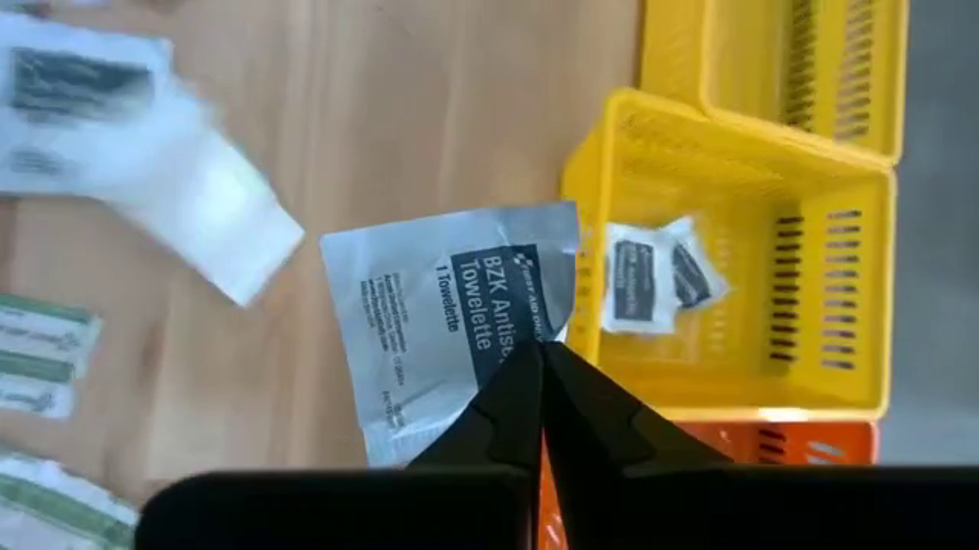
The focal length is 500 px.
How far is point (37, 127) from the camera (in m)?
0.156
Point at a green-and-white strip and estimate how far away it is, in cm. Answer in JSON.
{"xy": [49, 333], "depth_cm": 15.8}
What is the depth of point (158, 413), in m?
0.169
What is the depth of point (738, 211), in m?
0.256
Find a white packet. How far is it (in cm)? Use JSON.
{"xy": [453, 281], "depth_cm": 10.8}
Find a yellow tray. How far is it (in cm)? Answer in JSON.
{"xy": [776, 356], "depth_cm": 25.5}
